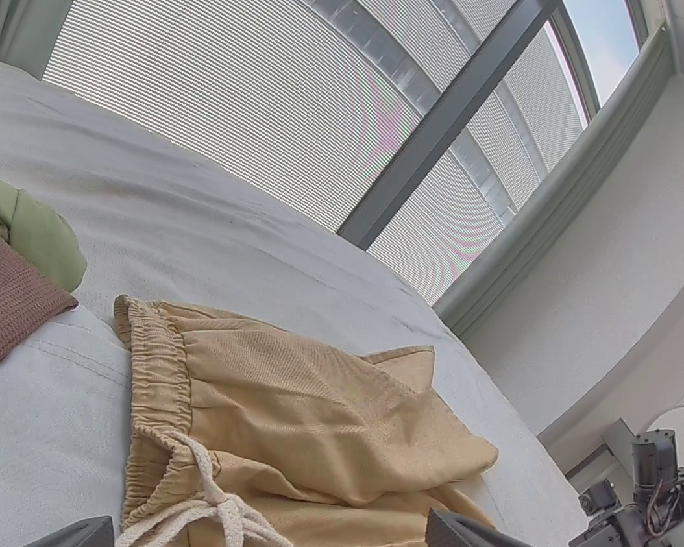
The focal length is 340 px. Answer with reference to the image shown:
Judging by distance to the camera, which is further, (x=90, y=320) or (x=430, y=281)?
(x=430, y=281)

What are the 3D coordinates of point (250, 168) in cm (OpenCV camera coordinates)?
(-32.5, -40.3, 123.6)

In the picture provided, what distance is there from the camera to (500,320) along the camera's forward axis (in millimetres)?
2083

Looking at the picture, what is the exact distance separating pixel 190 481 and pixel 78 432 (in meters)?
0.053

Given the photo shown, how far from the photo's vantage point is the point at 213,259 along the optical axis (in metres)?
0.383

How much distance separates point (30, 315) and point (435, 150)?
1.563 metres

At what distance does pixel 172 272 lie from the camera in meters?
0.301

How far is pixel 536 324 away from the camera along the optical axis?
1.956 metres

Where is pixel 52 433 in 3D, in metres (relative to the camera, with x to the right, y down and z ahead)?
(-0.111, 0.058, 0.089)

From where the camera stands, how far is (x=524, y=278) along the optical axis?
6.858 ft

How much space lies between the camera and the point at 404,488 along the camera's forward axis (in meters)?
0.217

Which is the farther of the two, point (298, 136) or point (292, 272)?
point (298, 136)

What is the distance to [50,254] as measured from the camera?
0.521 ft

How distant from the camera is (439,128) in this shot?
4.823 feet

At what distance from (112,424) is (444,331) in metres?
1.261

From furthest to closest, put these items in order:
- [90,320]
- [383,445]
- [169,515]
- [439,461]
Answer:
[439,461]
[383,445]
[90,320]
[169,515]

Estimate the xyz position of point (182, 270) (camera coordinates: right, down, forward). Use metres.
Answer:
(-0.158, -0.008, 0.316)

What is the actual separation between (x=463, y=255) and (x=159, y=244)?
72.27 inches

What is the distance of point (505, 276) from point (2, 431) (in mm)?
2221

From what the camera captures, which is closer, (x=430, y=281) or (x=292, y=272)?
(x=292, y=272)

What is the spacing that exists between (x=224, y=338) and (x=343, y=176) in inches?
53.73

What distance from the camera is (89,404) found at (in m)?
0.112

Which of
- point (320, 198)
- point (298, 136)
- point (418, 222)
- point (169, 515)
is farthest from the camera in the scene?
point (418, 222)
